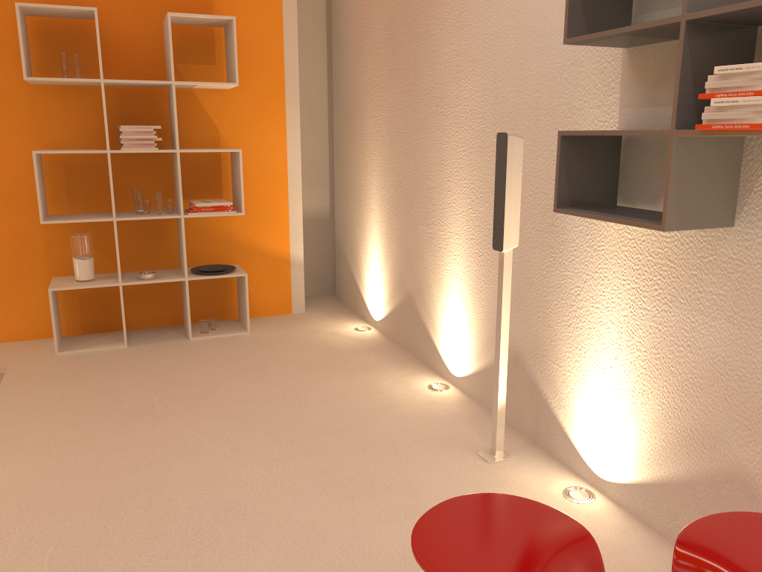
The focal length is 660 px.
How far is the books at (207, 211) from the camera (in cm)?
427.0
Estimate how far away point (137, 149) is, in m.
4.07
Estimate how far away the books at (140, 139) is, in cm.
406.7
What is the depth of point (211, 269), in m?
4.39
